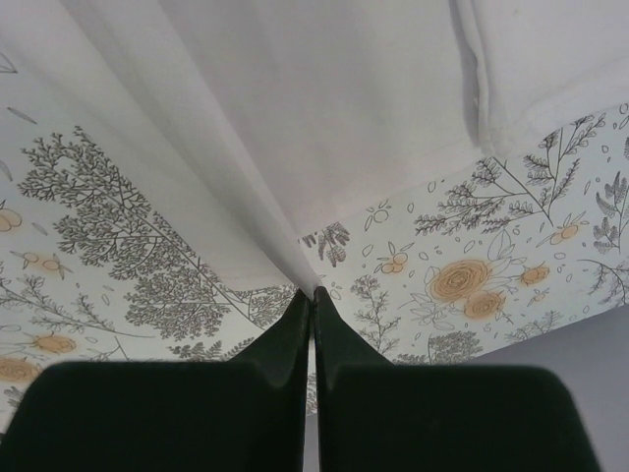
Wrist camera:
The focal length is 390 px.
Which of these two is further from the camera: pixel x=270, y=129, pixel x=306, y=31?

pixel x=270, y=129

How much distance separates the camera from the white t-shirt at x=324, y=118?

15.8 centimetres

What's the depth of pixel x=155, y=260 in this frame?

19.4 centimetres

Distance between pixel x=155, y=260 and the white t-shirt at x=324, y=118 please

11.0 centimetres

